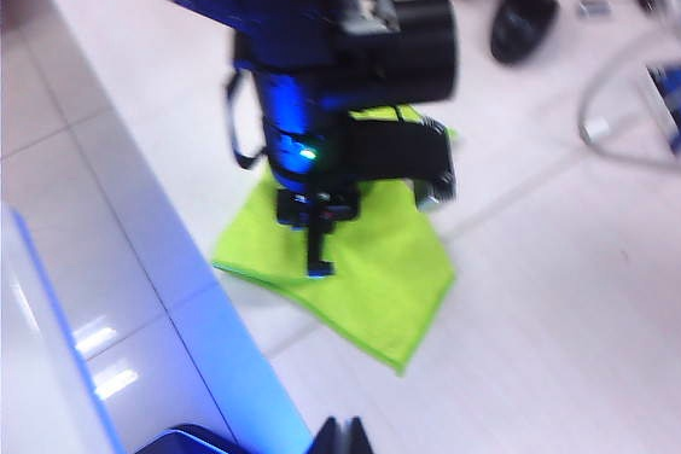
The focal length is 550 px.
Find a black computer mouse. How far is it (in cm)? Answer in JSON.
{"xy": [527, 12], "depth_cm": 55.7}
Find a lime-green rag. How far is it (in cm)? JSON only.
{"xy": [384, 291], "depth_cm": 43.9}
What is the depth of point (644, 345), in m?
0.432
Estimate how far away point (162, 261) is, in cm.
129.5
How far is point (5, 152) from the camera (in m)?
1.437
